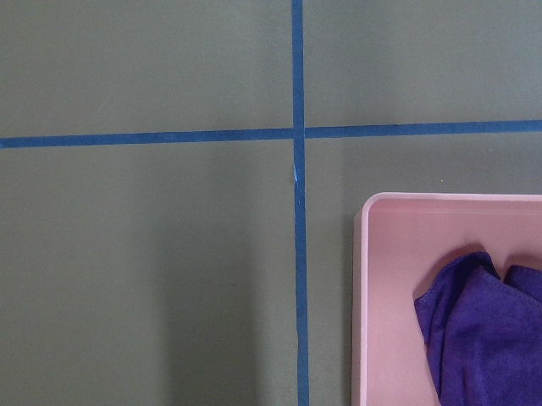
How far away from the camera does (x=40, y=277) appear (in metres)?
0.38

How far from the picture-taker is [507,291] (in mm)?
311

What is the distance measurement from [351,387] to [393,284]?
98 mm

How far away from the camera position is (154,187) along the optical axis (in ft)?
1.22

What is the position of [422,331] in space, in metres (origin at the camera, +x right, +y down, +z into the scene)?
(0.132, 0.114, 0.343)

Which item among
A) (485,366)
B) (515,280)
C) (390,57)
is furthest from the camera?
(390,57)

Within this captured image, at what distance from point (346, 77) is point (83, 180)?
10.53 inches

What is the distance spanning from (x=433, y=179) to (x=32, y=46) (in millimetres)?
404

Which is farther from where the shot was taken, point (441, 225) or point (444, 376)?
point (441, 225)

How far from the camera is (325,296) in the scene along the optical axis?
0.36m

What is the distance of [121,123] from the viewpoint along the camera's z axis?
37.4 centimetres

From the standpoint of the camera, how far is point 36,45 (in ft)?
1.25

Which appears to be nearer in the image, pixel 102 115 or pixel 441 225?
pixel 441 225

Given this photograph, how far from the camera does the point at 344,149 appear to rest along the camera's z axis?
359 millimetres

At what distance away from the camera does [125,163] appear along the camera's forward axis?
1.224 ft

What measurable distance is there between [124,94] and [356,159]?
0.746 feet

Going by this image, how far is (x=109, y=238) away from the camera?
373mm

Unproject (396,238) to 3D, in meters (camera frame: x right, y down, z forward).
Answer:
(0.112, 0.033, 0.351)

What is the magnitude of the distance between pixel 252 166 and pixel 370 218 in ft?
0.39

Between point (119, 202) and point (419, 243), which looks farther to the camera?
point (119, 202)

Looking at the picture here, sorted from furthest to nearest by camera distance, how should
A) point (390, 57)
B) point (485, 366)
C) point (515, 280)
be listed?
point (390, 57)
point (515, 280)
point (485, 366)

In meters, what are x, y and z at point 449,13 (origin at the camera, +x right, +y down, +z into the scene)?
(0.161, -0.171, 0.355)

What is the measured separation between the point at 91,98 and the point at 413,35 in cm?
30.8
